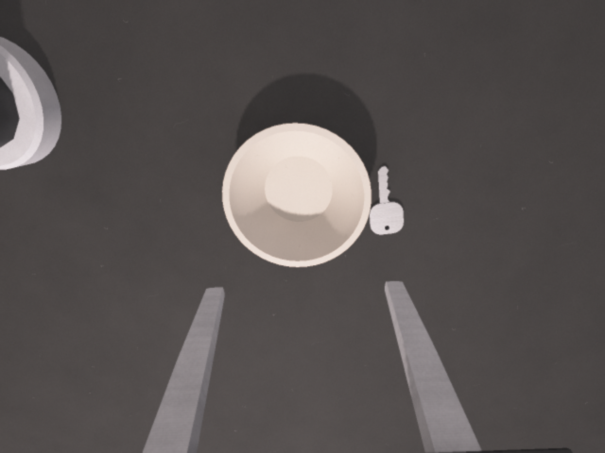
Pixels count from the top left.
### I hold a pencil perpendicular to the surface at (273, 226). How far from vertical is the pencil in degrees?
~50 degrees

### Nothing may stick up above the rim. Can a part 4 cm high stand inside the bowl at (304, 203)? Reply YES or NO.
NO

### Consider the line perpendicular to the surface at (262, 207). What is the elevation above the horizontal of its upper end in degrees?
~41 degrees

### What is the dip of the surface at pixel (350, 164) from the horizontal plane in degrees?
~59 degrees

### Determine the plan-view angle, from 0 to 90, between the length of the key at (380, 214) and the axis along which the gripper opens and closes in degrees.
~84 degrees

